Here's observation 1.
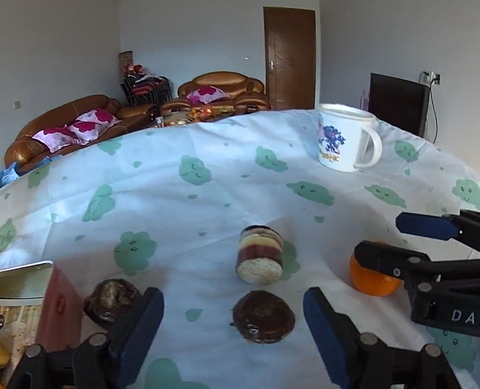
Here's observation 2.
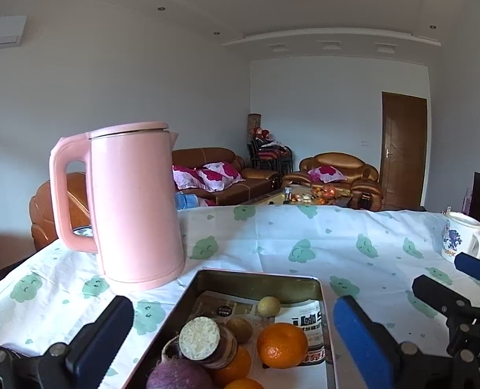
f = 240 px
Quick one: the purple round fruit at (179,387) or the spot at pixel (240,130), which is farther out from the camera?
spot at pixel (240,130)
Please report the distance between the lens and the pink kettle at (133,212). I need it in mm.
289
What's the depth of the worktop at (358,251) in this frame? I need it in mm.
424
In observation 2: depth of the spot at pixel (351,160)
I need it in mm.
3678
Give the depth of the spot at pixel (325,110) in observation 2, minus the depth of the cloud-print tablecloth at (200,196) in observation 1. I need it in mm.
3801
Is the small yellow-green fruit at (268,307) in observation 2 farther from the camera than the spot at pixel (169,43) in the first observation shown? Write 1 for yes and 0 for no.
0
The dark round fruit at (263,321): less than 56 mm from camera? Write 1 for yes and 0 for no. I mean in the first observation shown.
0
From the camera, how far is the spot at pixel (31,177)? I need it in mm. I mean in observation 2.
1574
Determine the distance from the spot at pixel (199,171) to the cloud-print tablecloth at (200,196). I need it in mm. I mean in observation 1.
68
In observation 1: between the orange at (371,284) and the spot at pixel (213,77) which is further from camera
spot at pixel (213,77)
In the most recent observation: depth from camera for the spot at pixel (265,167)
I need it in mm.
4246
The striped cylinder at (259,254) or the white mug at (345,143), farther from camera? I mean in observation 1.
white mug
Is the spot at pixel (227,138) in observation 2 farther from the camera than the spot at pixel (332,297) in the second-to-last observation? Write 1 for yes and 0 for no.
1
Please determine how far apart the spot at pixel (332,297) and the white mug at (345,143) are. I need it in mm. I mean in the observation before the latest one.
250
